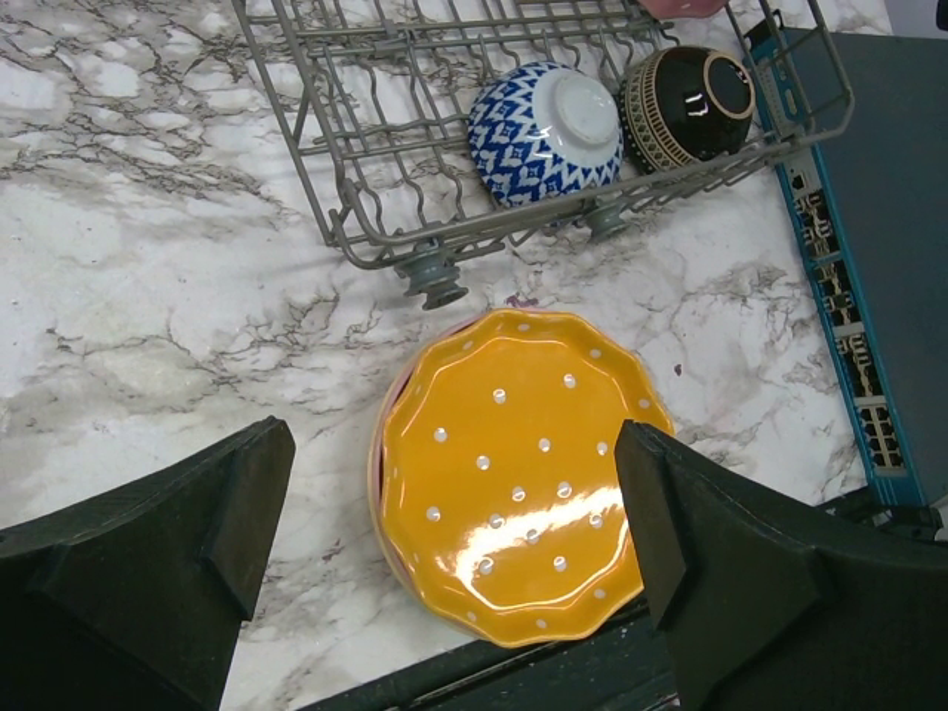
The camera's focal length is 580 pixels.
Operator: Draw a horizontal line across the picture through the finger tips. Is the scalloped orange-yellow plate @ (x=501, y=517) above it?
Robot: No.
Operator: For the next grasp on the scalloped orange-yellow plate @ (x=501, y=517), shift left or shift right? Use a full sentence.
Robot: Horizontally, the scalloped orange-yellow plate @ (x=501, y=517) is offset from the gripper to the right.
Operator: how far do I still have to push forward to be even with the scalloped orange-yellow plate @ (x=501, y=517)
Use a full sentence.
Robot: In the gripper's forward direction, the gap from the tips to the scalloped orange-yellow plate @ (x=501, y=517) measures 0.069 meters.
